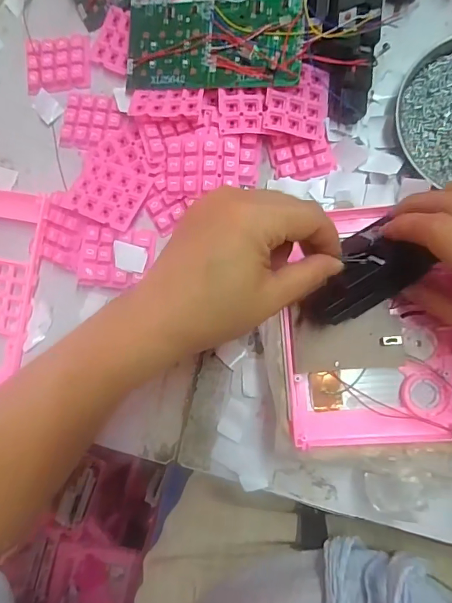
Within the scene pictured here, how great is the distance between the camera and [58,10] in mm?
381

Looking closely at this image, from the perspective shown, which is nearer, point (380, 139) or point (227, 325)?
point (227, 325)

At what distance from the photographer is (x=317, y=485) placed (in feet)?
1.049

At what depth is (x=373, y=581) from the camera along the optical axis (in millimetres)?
289

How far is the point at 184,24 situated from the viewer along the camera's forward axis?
0.335 metres

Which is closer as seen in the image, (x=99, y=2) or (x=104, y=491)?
(x=99, y=2)

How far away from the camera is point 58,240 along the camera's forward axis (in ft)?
1.137

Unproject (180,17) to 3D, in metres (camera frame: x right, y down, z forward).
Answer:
(-0.036, -0.229, 0.335)

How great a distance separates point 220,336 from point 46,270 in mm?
212

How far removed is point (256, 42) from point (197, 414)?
294mm

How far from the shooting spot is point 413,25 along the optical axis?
345 mm

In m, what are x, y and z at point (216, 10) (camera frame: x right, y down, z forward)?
(-0.008, -0.231, 0.328)

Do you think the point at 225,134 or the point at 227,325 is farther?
the point at 225,134

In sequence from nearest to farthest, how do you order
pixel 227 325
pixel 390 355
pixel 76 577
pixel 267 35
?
1. pixel 227 325
2. pixel 390 355
3. pixel 267 35
4. pixel 76 577

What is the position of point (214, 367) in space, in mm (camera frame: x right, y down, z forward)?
(-9, 53, 339)

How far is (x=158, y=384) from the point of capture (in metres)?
0.334

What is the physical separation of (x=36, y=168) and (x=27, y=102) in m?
0.063

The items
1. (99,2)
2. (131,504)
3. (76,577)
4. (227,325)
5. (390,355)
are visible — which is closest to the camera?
(227,325)

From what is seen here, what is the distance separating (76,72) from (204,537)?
1.444 feet

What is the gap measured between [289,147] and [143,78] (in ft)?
0.443

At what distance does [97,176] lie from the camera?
33.9 centimetres

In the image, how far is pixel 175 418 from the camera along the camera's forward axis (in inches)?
12.97

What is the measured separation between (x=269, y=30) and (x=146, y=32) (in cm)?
10.4
